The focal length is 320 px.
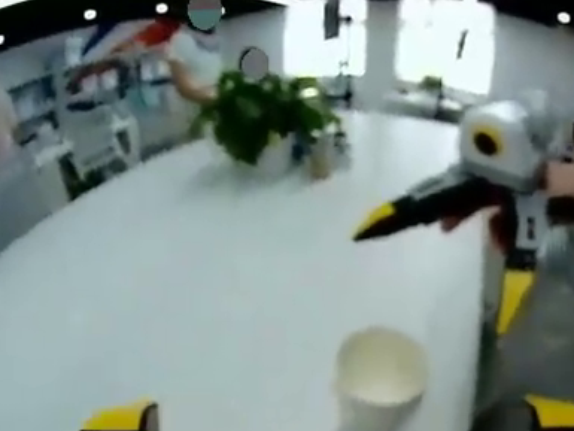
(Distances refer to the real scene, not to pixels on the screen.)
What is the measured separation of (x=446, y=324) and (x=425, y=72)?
521.2cm

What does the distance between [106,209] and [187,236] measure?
38.5cm

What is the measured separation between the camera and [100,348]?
14.47 inches

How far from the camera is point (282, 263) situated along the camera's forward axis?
1.701ft

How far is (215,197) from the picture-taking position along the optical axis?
2.597ft

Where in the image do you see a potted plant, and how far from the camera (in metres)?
(264, 118), 0.760 metres

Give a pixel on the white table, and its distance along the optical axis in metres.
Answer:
[179, 307], 0.436 metres

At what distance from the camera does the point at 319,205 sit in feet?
2.317

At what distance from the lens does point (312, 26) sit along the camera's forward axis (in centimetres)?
508.4

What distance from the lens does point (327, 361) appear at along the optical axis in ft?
1.097

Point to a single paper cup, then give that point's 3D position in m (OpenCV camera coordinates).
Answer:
(380, 375), at (0.068, 0.116, 0.204)

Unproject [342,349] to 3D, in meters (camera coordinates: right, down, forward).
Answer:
(0.040, 0.100, 0.219)

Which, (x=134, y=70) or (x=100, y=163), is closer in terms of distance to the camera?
(x=100, y=163)

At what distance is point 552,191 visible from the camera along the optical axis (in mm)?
204

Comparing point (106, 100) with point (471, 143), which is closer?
point (471, 143)

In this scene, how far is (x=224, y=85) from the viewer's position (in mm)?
799

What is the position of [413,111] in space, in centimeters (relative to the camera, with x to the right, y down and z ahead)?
(128.1, -114.8, 304.7)

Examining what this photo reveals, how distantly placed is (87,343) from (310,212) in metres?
0.500

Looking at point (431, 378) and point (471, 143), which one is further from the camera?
point (431, 378)

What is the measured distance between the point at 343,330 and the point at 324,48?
5753 millimetres
